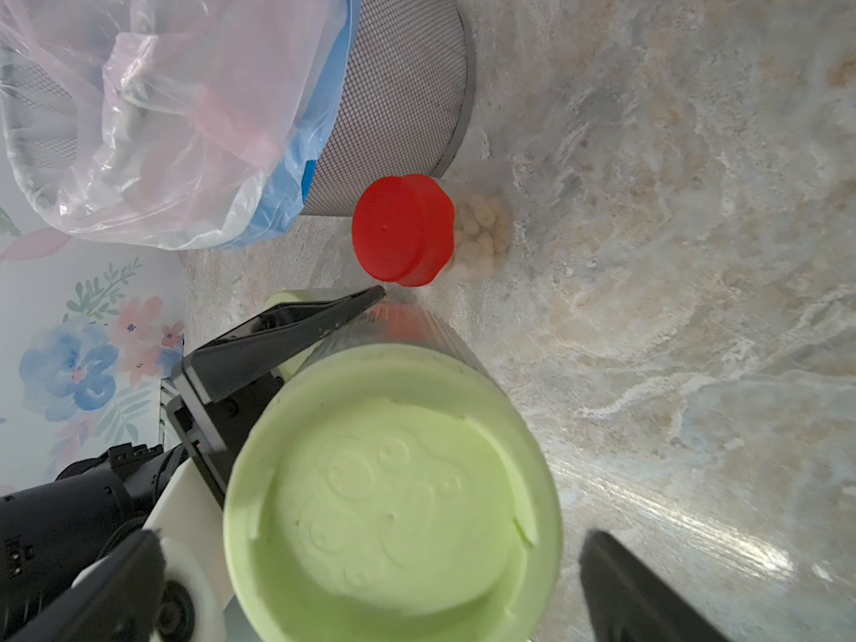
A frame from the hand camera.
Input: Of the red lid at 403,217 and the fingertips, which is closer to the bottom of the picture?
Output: the fingertips
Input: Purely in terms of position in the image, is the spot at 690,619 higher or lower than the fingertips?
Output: lower
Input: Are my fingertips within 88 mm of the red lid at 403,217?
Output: no
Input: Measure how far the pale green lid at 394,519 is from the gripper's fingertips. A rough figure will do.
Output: 1 cm
